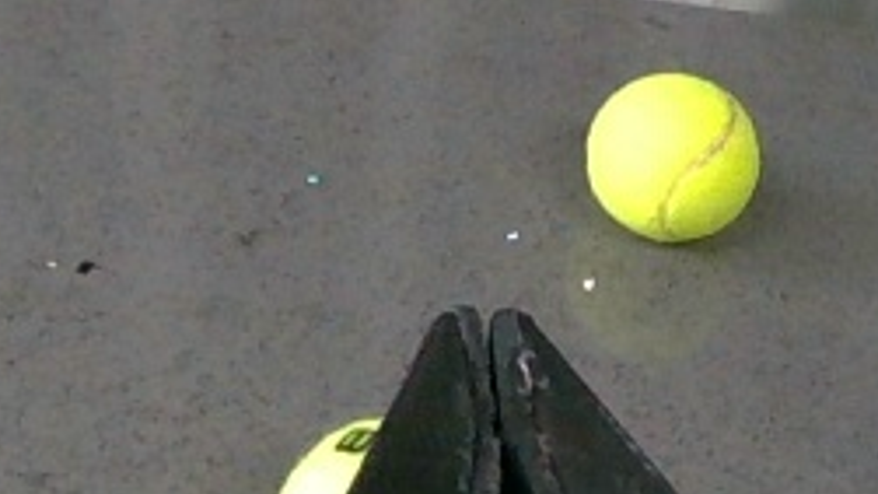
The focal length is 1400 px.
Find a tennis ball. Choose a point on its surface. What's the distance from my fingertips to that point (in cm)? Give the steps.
Where the fingertips would meet: at (457, 368), depth ≈ 10.2 cm
Tennis ball: at (673, 159), depth ≈ 52.5 cm
Ahead = object depth - fingertip depth = 52.5 - 10.2 = 42.3 cm
Right of the fingertips ≈ 11.8 cm
Down from the fingertips ≈ 1.1 cm
Straight-line distance = √(ahead² + right² + down²) = √(42.3² + 11.8² + 1.1²) = 43.9 cm
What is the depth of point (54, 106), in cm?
62.2
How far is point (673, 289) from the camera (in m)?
0.53
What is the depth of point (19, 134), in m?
0.60
